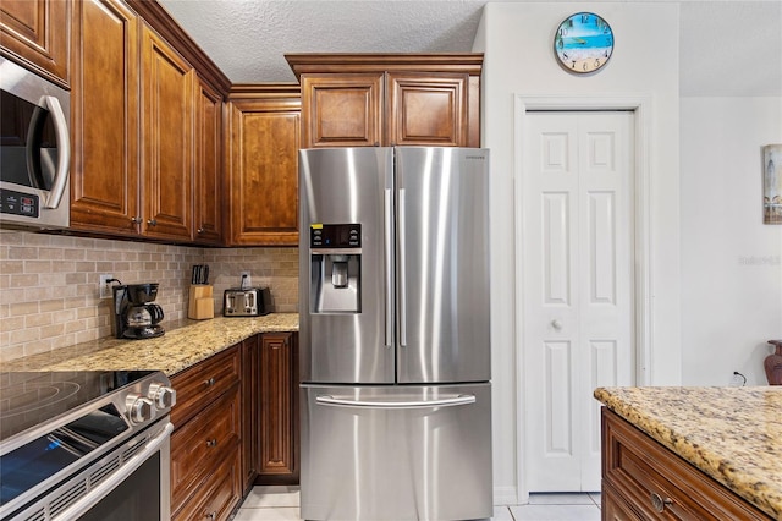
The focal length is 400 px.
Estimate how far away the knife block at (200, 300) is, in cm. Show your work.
Edges: (200, 284), (200, 320)
Real size ≈ 23.7 cm
Size in pixels = 320 − 284 = 36 px
Distance from the camera = focal length × real size / size in pixels = 400 × 23.7 / 36 = 263.3 cm
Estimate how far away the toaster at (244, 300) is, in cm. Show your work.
Edges: (222, 303), (272, 302)
Real size ≈ 34.0 cm
Size in pixels = √((272 − 222)² + (303 − 302)²) = 50 px
Distance from the camera = focal length × real size / size in pixels = 400 × 34.0 / 50 = 272.0 cm
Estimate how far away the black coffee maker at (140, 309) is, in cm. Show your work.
Edges: (136, 283), (136, 339)
Real size ≈ 25.8 cm
Size in pixels = 339 − 283 = 56 px
Distance from the camera = focal length × real size / size in pixels = 400 × 25.8 / 56 = 184.3 cm
